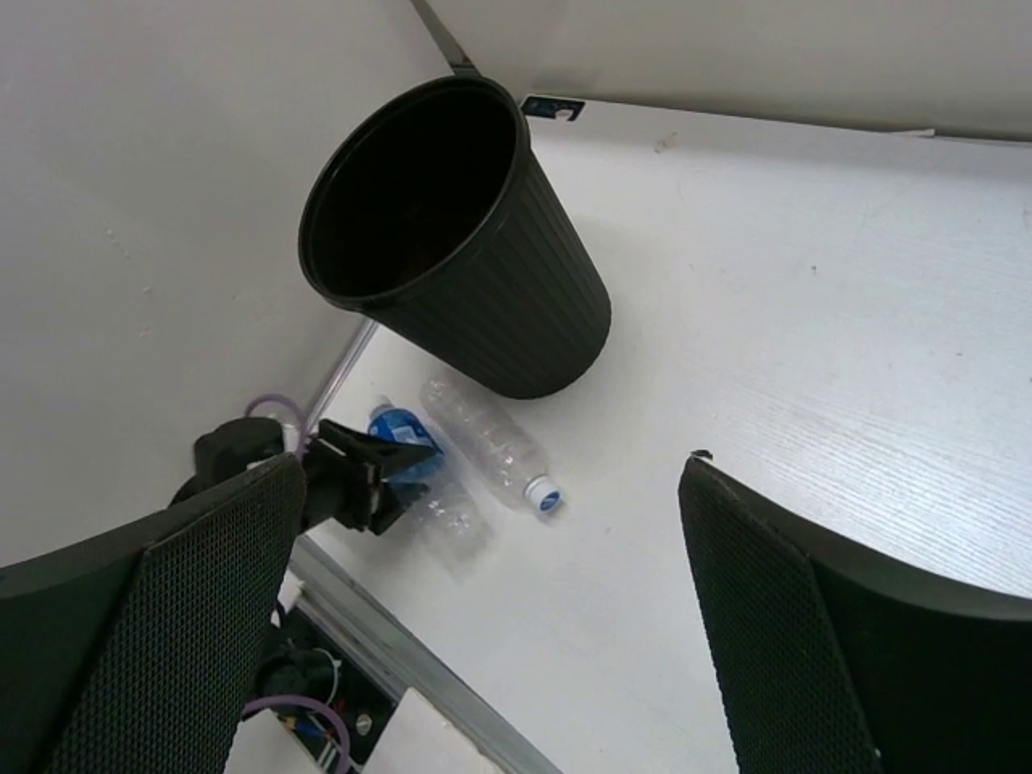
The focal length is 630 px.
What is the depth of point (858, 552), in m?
0.09
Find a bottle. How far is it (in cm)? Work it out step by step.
Position in the image: (500, 450)
Opposite edges: (471, 460), (514, 424)
Size in the image = √((514 − 471)² + (460 − 424)²) = 56 px
True size ≈ 6.6 cm
Distance from the camera = focal length × true size / size in the image = 630 × 6.6 / 56 = 74.2 cm
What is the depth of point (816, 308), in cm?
60.7
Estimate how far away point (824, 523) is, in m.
0.53
